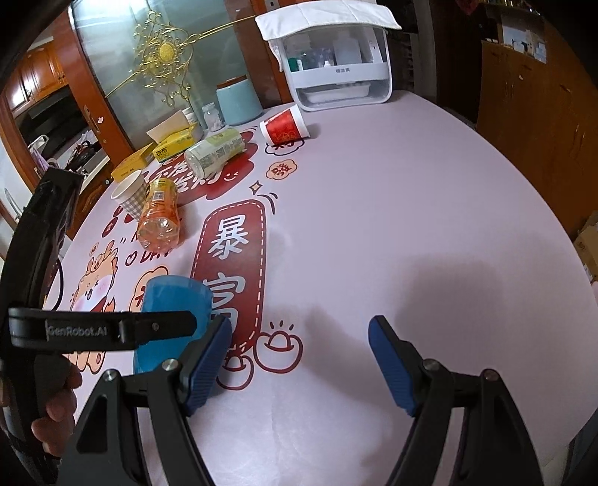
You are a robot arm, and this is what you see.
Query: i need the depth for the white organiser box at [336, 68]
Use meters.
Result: 0.371 meters
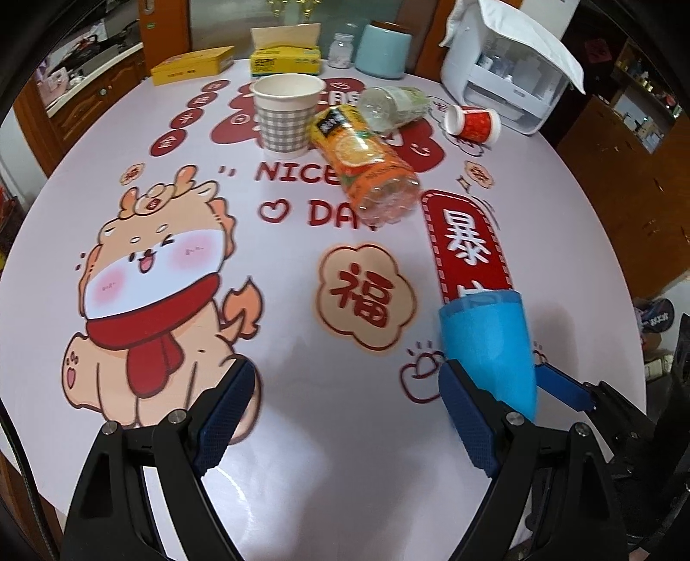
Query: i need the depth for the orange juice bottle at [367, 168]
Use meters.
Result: 0.194 meters
